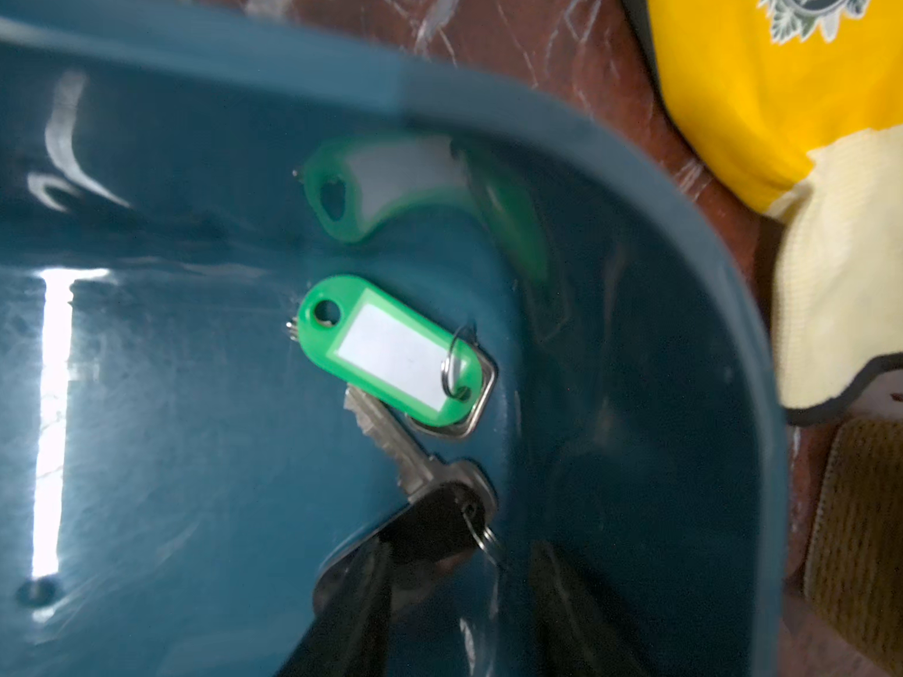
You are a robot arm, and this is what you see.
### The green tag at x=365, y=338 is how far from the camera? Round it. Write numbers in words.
Four inches.

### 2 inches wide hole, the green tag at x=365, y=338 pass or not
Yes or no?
Yes.

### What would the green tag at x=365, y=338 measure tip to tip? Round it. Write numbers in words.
Two inches.

